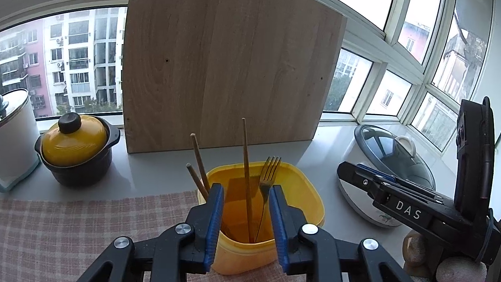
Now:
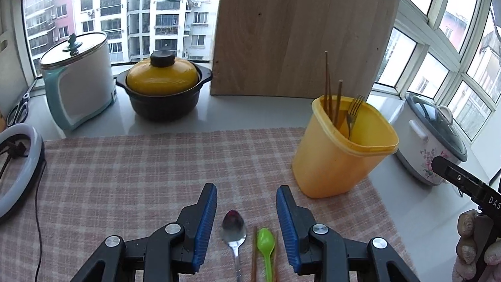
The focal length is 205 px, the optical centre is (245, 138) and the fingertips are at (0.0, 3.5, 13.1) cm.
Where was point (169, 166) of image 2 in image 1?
[80, 237]
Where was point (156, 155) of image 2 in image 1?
[69, 225]
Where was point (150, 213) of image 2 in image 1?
out of view
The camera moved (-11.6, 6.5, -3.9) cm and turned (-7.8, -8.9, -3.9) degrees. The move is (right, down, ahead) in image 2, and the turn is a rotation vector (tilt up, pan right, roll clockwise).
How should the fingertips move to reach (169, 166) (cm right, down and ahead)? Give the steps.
Same point in image 1: (80, 237)
Lens distortion: too large to triangulate
Estimated depth ≈ 31.9 cm
Right of the camera ≈ -12.5 cm
Down from the camera ≈ 4.6 cm
From the fingertips = (right, down, depth) − fingertips = (-12.5, 4.6, 31.9) − (0.0, 3.5, 13.1) = (-12.5, 1.1, 18.8) cm
Between the fingers? no
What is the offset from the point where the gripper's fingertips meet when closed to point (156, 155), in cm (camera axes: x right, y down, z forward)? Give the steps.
Same point in image 1: (69, 225)
Lens distortion: too large to triangulate
Estimated depth ≈ 32.8 cm
Right of the camera ≈ -15.4 cm
Down from the camera ≈ 2.9 cm
From the fingertips = (right, down, depth) − fingertips = (-15.4, 2.9, 32.8) − (0.0, 3.5, 13.1) = (-15.4, -0.6, 19.7) cm
Between the fingers? no
